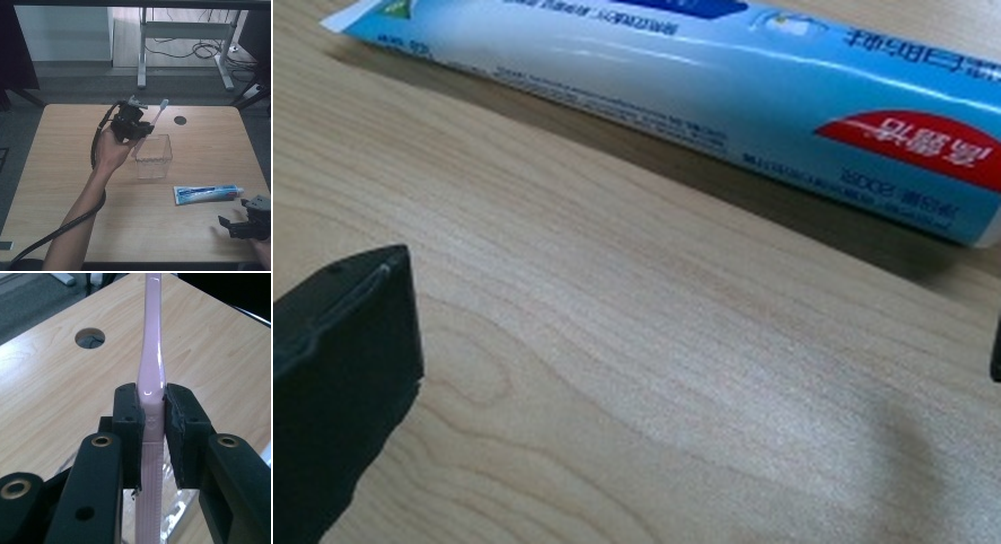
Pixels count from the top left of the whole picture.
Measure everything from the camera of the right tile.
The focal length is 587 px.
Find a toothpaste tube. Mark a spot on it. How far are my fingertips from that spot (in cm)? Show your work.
Where the fingertips would meet: at (698, 273), depth ≈ 11.2 cm
Toothpaste tube: at (729, 95), depth ≈ 12.9 cm
Forward = object depth - fingertip depth = 12.9 - 11.2 = 1.7 cm
Right of the fingertips ≈ 0.9 cm
Down from the fingertips ≈ -3.8 cm
Distance = √(forward² + right² + down²) = √(1.7² + 0.9² + (-3.8)²) = 4.3 cm
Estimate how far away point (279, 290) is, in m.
0.135
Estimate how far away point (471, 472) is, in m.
0.112
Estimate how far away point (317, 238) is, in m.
0.144
